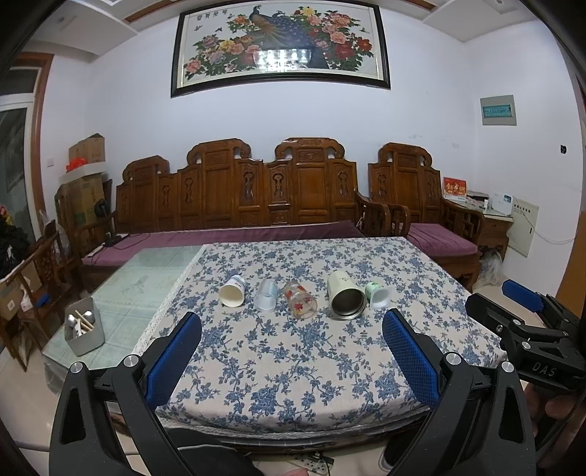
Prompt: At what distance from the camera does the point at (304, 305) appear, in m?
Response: 0.587 m

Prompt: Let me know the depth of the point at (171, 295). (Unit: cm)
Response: 63.0 cm

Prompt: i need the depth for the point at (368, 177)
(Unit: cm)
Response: 164.2 cm

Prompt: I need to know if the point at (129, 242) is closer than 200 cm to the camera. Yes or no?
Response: yes

